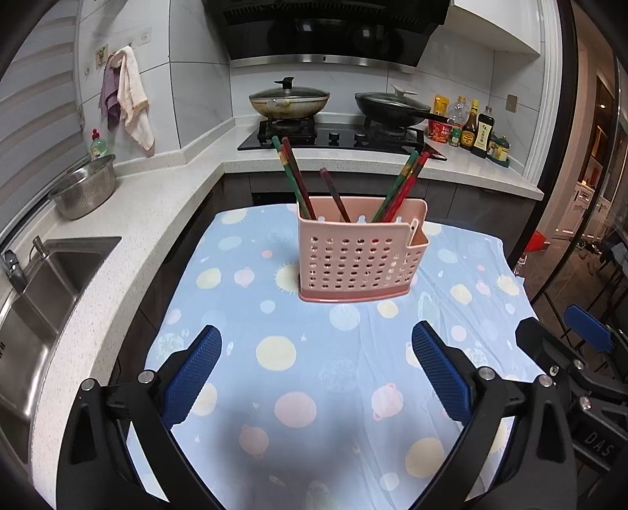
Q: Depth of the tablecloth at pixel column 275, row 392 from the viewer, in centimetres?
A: 25.6 centimetres
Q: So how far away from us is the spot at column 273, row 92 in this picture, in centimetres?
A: 75.0 centimetres
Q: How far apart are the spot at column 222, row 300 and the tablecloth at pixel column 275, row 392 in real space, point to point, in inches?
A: 6.6 inches
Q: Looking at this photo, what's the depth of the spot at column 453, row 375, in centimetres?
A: 6.9 centimetres
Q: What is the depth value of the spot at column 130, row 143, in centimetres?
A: 58.5 centimetres
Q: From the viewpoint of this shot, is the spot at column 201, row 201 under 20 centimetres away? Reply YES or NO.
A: NO
